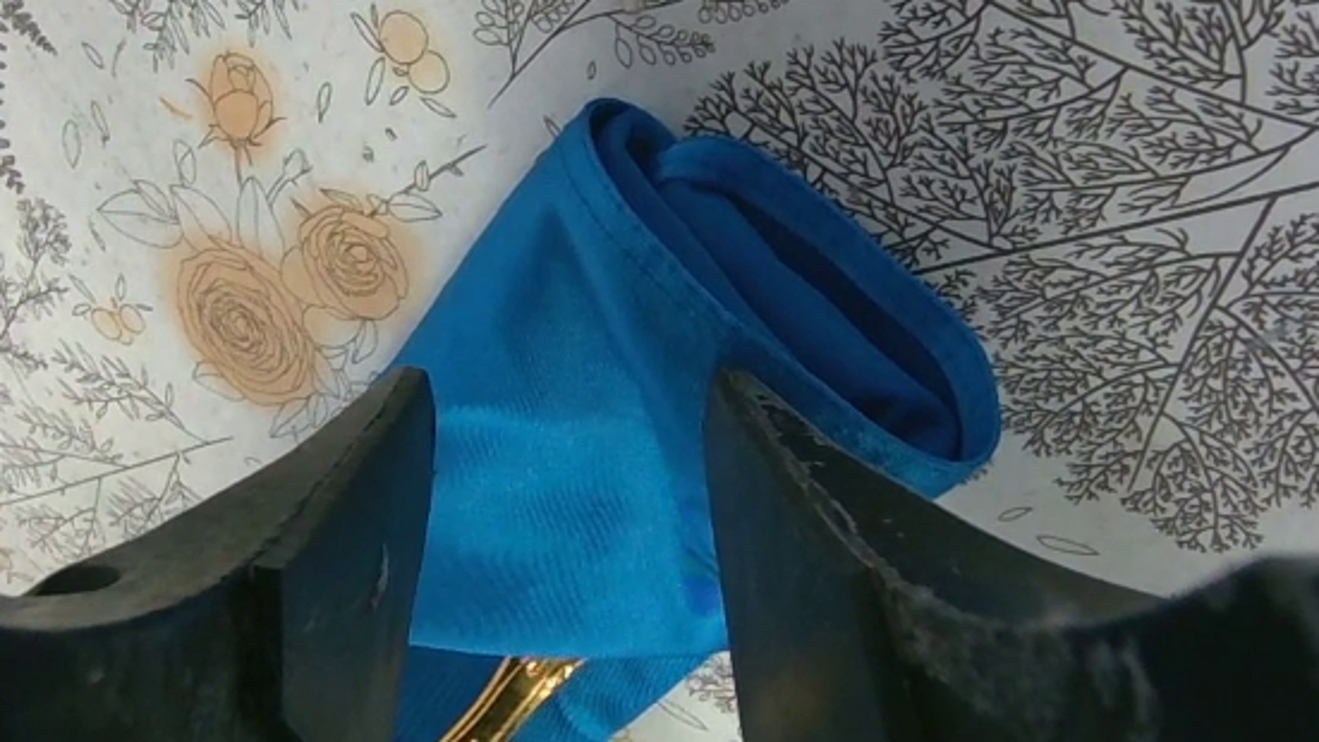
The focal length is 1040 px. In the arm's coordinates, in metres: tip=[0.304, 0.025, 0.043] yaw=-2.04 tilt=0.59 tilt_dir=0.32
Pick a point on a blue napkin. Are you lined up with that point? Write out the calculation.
Blue napkin: at (664, 266)
Where the gripper would land: (625, 320)
Error right in the image ≈ 0.007 m
Error up in the image ≈ 0.011 m
Image right, in the arm's axes = (cos(yaw), sin(yaw)) = (cos(-2.04), sin(-2.04)) = (-0.452, -0.892)
Image up, in the arm's axes = (-sin(yaw), cos(yaw)) = (0.892, -0.452)
Move = error right × image right + error up × image up = 0.007 × (-0.452, -0.892) + 0.011 × (0.892, -0.452) = (0.007, -0.011) m
New position = tip + move = (0.304, 0.025) + (0.007, -0.011) = (0.311, 0.014) m
Length of the move = √(0.007² + (-0.011)²) = 0.013 m
Lined up (within 0.02 m)? 0.013 < 0.02, so yes
